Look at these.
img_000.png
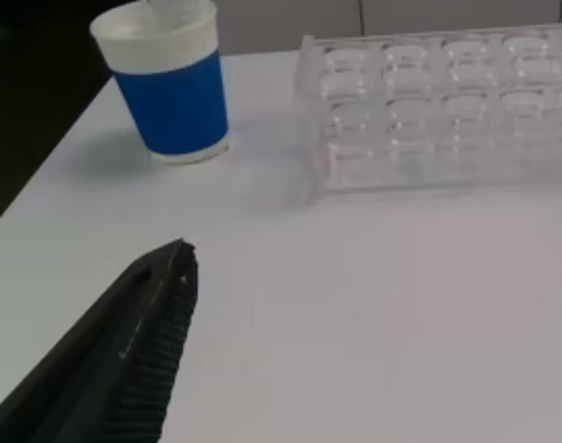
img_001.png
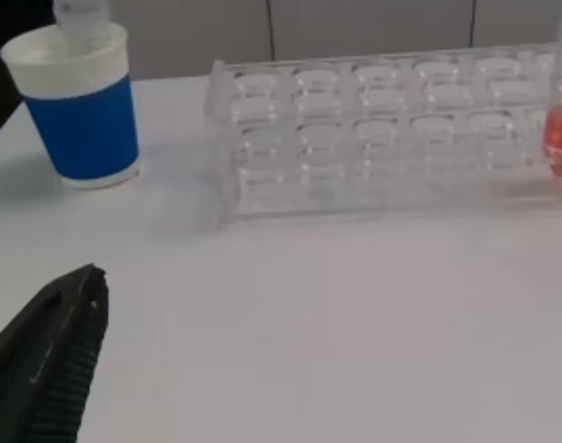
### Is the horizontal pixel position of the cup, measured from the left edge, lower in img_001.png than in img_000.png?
Yes

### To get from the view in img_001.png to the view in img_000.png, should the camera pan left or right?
Left

